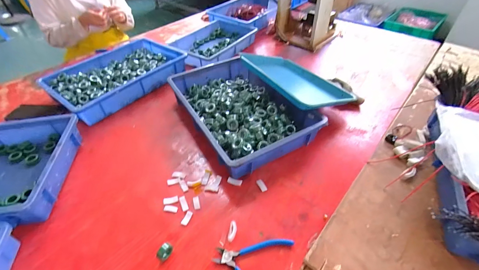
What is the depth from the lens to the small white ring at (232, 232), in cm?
46.7
